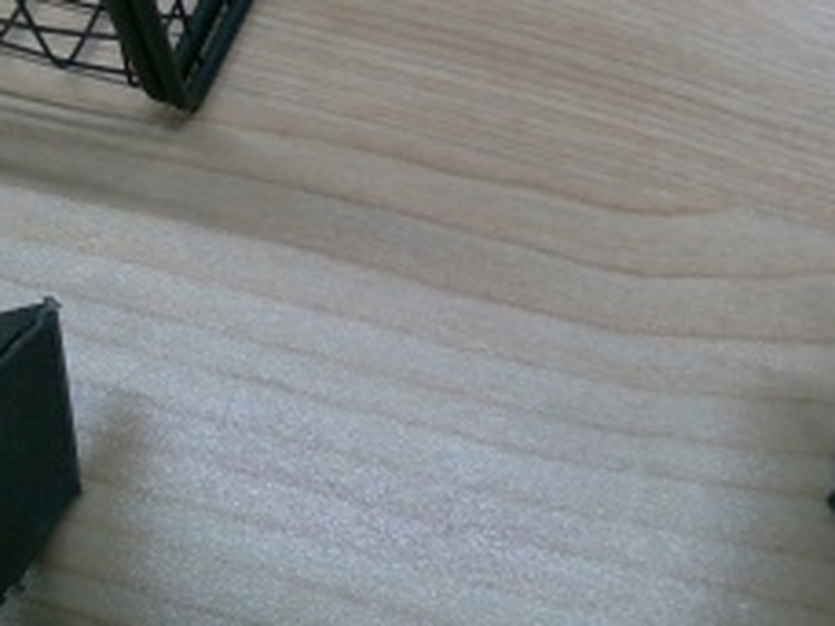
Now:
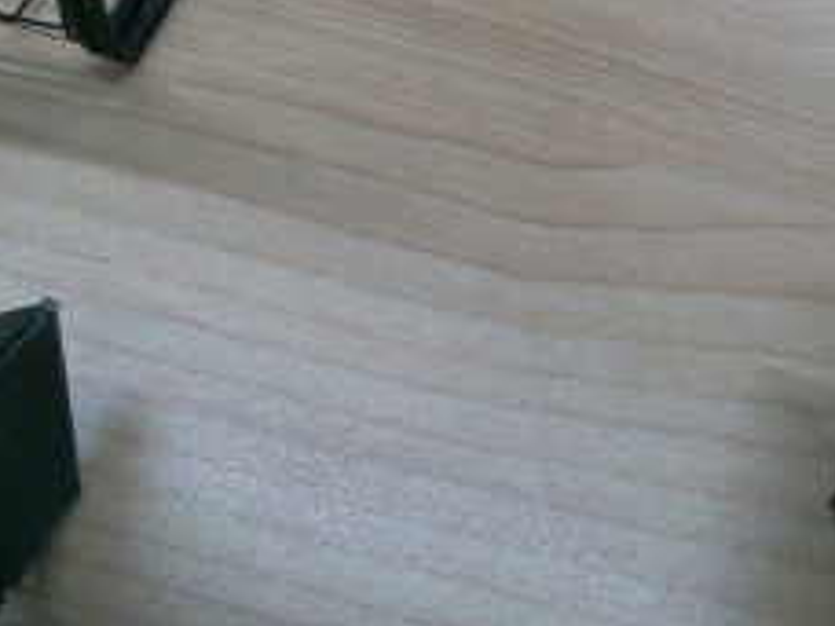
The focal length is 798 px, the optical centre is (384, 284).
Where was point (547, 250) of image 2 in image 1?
[638, 302]
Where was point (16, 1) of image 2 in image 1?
[70, 44]
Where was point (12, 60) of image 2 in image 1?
[70, 107]
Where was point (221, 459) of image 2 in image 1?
[317, 532]
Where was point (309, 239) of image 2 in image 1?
[392, 294]
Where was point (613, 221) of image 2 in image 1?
[703, 269]
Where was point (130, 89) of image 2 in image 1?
[193, 136]
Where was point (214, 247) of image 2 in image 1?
[293, 304]
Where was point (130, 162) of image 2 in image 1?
[199, 214]
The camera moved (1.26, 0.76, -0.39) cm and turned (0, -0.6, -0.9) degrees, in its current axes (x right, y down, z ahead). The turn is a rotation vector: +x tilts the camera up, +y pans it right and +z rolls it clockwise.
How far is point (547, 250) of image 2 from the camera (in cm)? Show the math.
Same point in image 1: (638, 302)
Lens distortion: small
Without the rotation = (638, 302) rotated by (0, 0.6, 0.9) degrees = (647, 306)
Parallax in x = 647 - 547 = 100 px
Pixels from centre = 647 - 384 = 263 px
Depth = (focal length * move right - pixels from centre * move ahead) / parallax = (798 * 1.26 - 263 * (-0.39)) / 100 = (1005.48 - (-102.57)) / 100 = 1108.05 / 100 = 11.1 cm
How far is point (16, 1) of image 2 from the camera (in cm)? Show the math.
Same point in image 1: (70, 44)
Lens distortion: small
Without the rotation = (70, 44) rotated by (0, 0.6, 0.9) degrees = (83, 40)
Parallax in x = 83 - 16 = 67 px
Pixels from centre = 83 - 384 = -301 px
Depth = (focal length * move right - pixels from centre * move ahead) / parallax = (798 * 1.26 - (-301) * (-0.39)) / 67 = (1005.48 - 117.39) / 67 = 888.09 / 67 = 13.3 cm
